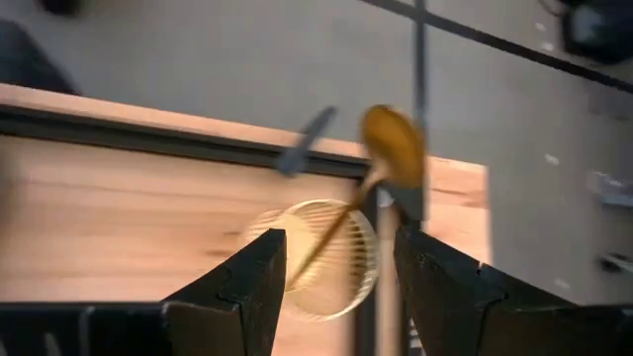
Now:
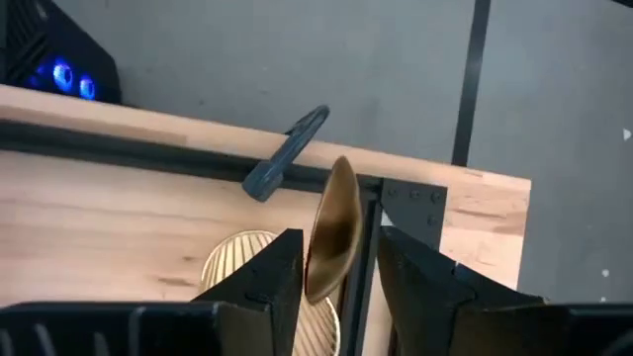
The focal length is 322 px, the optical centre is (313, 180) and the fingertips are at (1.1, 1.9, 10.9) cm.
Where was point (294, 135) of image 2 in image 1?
[313, 129]
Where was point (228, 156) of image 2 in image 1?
[257, 144]
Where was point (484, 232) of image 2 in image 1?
[457, 207]
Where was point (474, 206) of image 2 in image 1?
[446, 186]
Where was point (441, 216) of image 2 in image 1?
[424, 194]
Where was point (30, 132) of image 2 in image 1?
[92, 129]
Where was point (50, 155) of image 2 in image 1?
[112, 147]
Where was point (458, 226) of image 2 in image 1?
[437, 202]
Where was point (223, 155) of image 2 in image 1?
[252, 143]
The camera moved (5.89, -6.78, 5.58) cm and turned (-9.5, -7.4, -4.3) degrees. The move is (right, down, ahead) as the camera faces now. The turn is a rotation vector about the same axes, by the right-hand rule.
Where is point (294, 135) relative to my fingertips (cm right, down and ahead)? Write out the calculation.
In image 1: (313, 129)
Lens distortion: small
Corrected for the turn = (313, 129) rotated by (9.5, 7.4, 4.3) degrees = (362, 73)
Disparity in x = 362 - 294 = 68 px
Pixels from centre = 362 - 313 = 49 px
Depth = (focal length · move right - pixels from centre · move ahead) / disparity = (322 · 5.89 - 49 · 5.58) / 68 = (1896.58 - 273.42) / 68 = 1623.16 / 68 = 23.9 cm
Right of the camera = (x - centre x) · depth / focal length = (294 - 313) · 23.9 / 322 = -1.4 cm
Down from the camera = (y - centre y) · depth / focal length = (135 - 180) · 23.9 / 322 = -3.3 cm
Offset = (right, down, depth) - fingertips = (-1.4, -3.3, 23.9) - (1.1, 1.9, 10.9) = (-2.5, -5.2, 13.0) cm
Is that point where the fingertips would close? no
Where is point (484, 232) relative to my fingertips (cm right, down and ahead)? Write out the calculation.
In image 1: (457, 207)
Lens distortion: small
Corrected for the turn = (457, 207) rotated by (9.5, 7.4, 4.3) degrees = (509, 167)
Disparity in y = 167 - 232 = -65 px
Pixels from centre = 167 - 180 = -13 px
Depth = (focal length · move down - pixels from centre · move ahead) / disparity = (322 · (-6.78) - (-13) · 5.58) / (-65) = (-2183.16 - (-72.54)) / (-65) = -2110.62 / (-65) = 32.5 cm
Right of the camera ≈ 17.4 cm
Down from the camera ≈ 5.4 cm
Offset = (right, down, depth) - fingertips = (17.4, 5.4, 32.5) - (1.1, 1.9, 10.9) = (16.3, 3.5, 21.6) cm
Is that point where the fingertips would close? no
